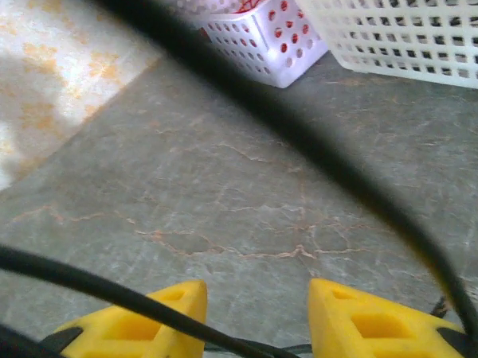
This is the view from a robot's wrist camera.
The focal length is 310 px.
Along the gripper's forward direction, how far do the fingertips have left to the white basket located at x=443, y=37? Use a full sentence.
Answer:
The remaining forward travel before the fingers are even with the white basket located at x=443, y=37 is 12.4 cm.
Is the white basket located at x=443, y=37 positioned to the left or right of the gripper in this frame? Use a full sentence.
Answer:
For alignment with the white basket located at x=443, y=37, the direction of travel is right.
